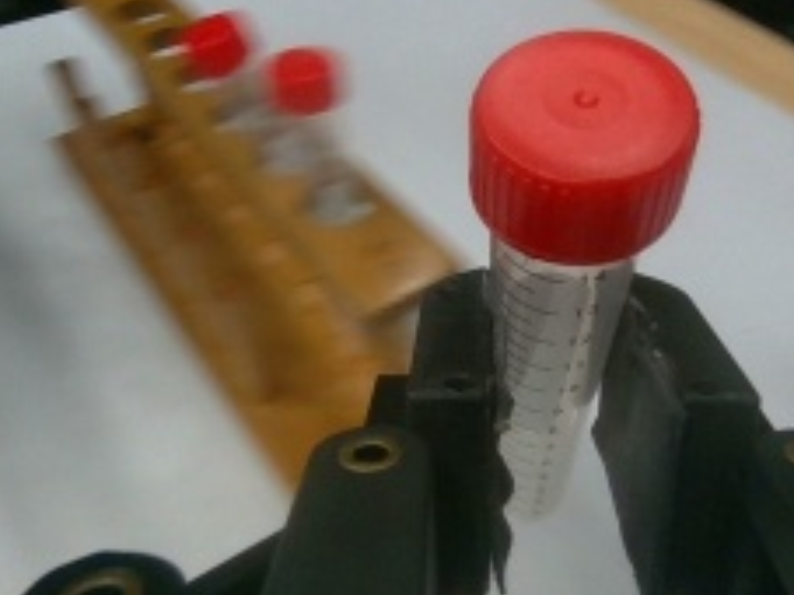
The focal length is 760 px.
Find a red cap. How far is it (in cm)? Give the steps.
Pixel: (585, 99)
Edge pixels: (579, 264), (589, 33)
Size in the image = √((589 - 579)² + (264 - 33)²) = 231 px
Real size ≈ 1.8 cm
Depth = focal length × real size / size in the image = 760 × 1.8 / 231 = 5.9 cm
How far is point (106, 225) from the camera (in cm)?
35.1
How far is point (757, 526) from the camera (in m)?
0.068
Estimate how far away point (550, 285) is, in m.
0.073
